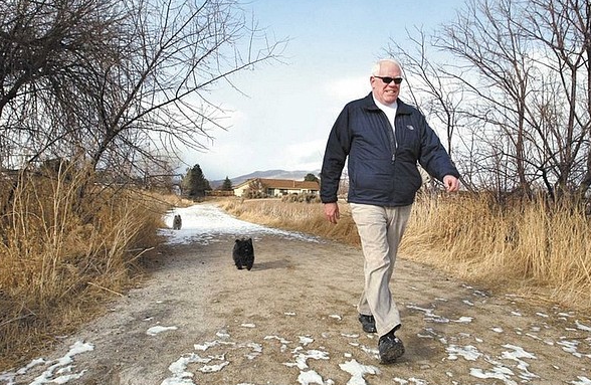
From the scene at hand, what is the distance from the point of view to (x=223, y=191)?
66.3 metres

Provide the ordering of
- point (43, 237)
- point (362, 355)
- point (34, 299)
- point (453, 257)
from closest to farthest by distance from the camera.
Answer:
point (362, 355), point (34, 299), point (43, 237), point (453, 257)

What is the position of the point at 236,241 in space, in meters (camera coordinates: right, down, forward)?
(-0.78, 0.65, 6.15)

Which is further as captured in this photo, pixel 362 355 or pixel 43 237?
pixel 43 237

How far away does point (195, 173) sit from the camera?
53698mm

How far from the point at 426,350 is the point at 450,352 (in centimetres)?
16

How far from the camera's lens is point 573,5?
21.5 feet

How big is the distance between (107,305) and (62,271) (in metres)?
0.62

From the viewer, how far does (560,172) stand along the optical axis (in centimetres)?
667

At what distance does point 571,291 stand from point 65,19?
20.0ft

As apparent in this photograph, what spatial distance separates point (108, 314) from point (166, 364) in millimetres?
1356

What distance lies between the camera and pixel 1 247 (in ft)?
14.3

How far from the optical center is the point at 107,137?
632 cm

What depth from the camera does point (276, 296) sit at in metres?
4.68

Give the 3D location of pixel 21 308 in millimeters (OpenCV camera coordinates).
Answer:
(-2081, 878, 3562)

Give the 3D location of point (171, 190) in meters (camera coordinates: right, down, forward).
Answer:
(-2.00, -0.03, 7.50)

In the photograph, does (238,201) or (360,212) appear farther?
(238,201)

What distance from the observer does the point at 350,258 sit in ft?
25.0

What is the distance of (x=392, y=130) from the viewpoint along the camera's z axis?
3.31 metres

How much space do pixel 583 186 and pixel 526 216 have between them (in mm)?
883

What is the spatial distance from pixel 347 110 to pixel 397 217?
0.88 meters

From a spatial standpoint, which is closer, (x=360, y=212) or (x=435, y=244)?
(x=360, y=212)

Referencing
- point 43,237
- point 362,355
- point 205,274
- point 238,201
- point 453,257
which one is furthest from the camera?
point 238,201
